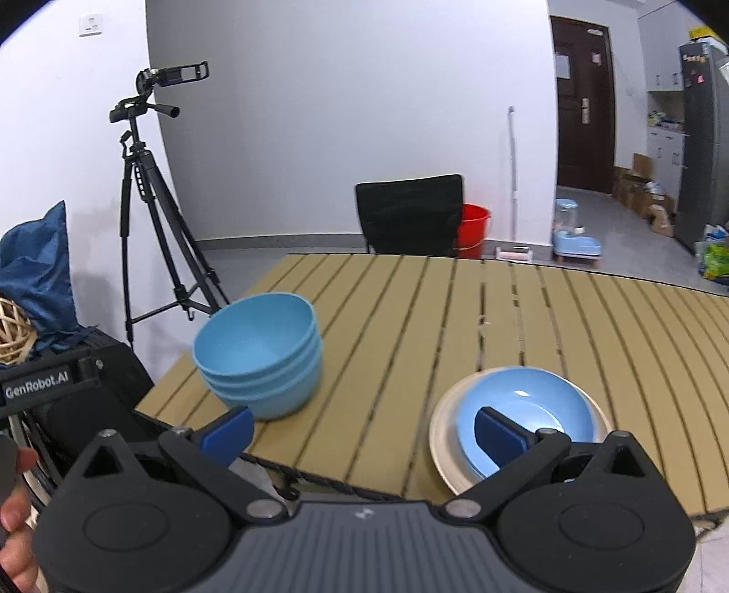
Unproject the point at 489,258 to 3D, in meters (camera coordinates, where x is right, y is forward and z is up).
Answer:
(0.705, 1.819, 0.405)

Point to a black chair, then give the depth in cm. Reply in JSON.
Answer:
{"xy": [410, 215], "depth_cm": 104.5}

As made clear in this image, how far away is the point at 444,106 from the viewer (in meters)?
1.431

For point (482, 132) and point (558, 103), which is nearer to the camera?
point (482, 132)

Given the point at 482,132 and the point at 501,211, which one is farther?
the point at 501,211

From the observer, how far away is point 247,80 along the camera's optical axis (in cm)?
161.5

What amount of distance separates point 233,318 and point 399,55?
66.79 inches

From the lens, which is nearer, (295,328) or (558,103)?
(295,328)

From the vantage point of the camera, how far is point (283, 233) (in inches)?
89.04

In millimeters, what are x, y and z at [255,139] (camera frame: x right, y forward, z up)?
(-721, 1875, 1232)

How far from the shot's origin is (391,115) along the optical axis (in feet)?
5.096

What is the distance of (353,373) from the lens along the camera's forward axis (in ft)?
1.483

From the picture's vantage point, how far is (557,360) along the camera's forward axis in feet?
1.372

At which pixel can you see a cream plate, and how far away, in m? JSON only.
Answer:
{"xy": [440, 434], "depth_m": 0.327}

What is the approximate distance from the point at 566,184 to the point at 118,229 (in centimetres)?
417.3

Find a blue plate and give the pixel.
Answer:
(524, 415)

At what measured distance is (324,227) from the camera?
2.129 metres

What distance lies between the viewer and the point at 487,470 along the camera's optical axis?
277 millimetres

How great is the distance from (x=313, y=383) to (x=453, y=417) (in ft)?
0.528

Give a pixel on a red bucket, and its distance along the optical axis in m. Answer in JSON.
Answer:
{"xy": [474, 224], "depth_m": 1.497}

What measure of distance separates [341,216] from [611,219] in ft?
7.885
